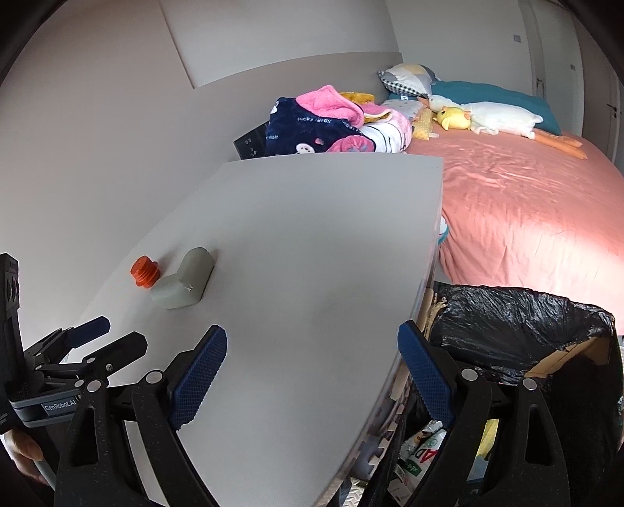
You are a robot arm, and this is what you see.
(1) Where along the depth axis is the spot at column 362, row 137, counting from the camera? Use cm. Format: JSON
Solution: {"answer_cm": 46.9}
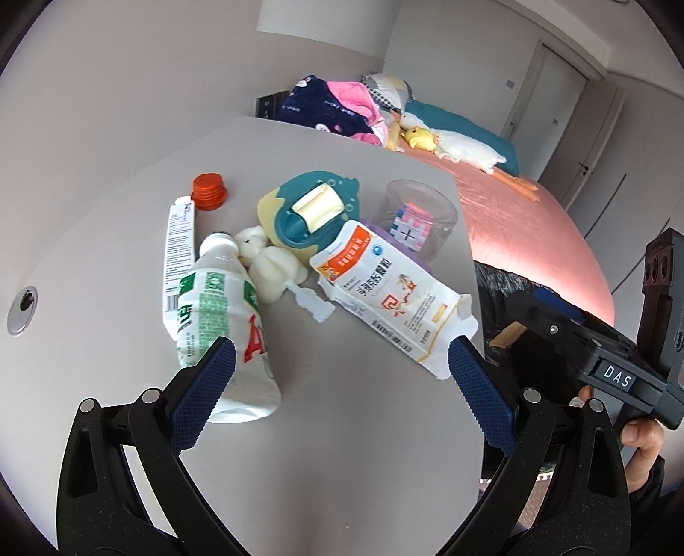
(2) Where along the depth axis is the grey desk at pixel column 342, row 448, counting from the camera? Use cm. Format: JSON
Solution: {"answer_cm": 14.3}
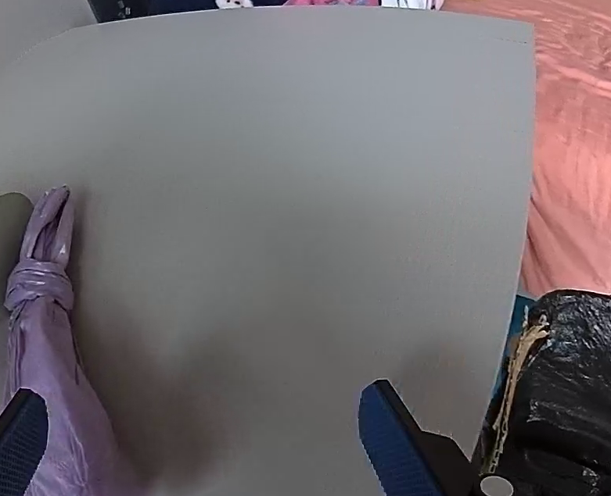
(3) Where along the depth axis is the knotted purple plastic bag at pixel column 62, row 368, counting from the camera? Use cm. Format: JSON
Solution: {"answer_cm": 13.1}
